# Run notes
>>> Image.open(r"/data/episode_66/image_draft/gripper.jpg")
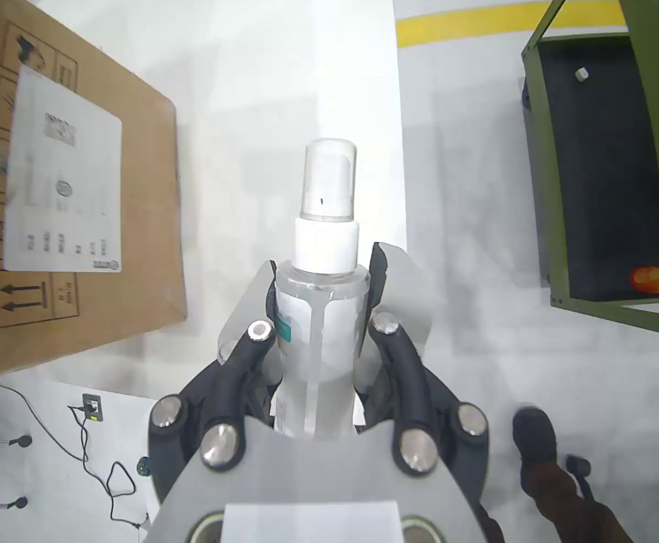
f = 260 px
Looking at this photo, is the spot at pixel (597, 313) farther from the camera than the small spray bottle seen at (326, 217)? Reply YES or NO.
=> YES
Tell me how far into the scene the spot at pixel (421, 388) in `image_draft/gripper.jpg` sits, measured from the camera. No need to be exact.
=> approx. 7 centimetres
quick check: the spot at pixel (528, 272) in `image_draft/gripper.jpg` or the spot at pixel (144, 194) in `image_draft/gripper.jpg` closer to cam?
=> the spot at pixel (144, 194) in `image_draft/gripper.jpg`
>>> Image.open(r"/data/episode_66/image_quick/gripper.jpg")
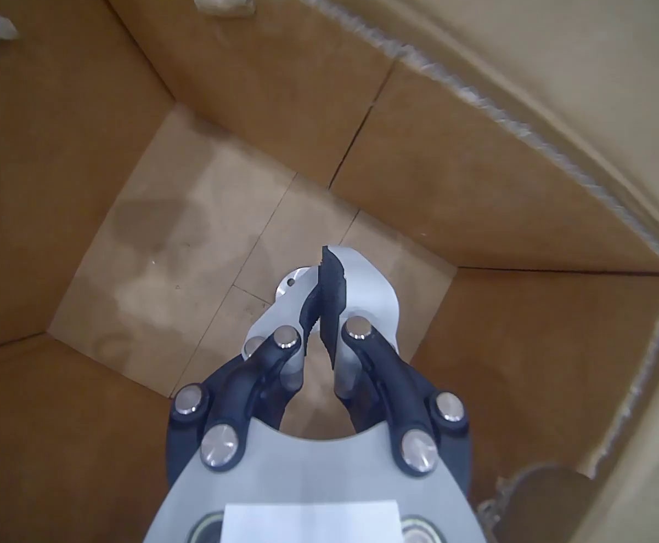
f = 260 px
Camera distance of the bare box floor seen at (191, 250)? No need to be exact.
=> approx. 22 centimetres
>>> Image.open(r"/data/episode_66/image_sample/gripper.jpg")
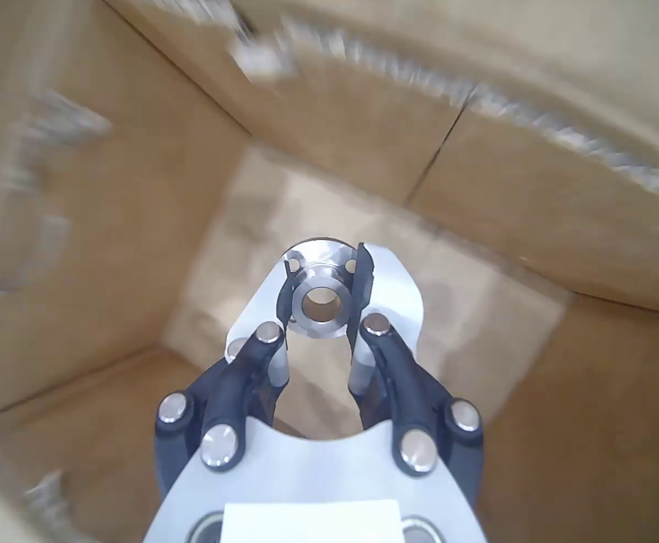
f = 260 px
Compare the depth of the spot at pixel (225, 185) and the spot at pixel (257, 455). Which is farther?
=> the spot at pixel (225, 185)
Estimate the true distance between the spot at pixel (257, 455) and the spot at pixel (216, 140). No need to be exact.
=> approx. 20 centimetres
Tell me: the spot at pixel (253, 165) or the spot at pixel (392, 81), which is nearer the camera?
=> the spot at pixel (392, 81)
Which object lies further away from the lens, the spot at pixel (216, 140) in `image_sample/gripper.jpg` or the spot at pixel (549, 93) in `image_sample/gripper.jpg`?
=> the spot at pixel (216, 140) in `image_sample/gripper.jpg`
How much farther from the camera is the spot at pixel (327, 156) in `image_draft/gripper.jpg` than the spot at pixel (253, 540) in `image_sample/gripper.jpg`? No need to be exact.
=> 5 centimetres
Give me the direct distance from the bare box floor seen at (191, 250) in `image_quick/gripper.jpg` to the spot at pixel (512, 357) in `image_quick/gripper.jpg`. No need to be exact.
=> approx. 24 centimetres
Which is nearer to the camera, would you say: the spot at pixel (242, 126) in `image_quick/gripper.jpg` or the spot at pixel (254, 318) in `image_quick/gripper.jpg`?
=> the spot at pixel (242, 126) in `image_quick/gripper.jpg`
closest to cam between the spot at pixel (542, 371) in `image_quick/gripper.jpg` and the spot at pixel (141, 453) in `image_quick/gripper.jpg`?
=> the spot at pixel (542, 371) in `image_quick/gripper.jpg`
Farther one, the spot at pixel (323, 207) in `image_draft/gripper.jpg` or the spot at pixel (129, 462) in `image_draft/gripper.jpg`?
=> the spot at pixel (129, 462) in `image_draft/gripper.jpg`
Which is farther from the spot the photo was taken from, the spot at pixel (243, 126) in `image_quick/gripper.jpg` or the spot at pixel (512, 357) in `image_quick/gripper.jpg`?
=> the spot at pixel (243, 126) in `image_quick/gripper.jpg`
